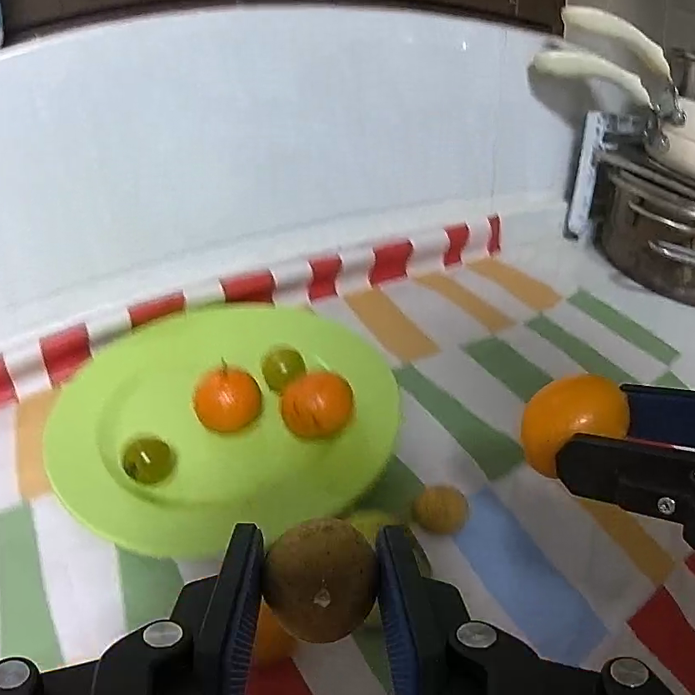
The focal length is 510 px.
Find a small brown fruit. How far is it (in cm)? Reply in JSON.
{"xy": [442, 508], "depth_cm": 23.9}
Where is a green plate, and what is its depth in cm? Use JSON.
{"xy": [325, 461], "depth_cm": 27.8}
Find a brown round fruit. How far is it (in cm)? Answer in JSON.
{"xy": [321, 582], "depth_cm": 10.1}
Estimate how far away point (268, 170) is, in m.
0.362
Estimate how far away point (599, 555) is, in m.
0.233
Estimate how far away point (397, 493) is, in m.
0.271
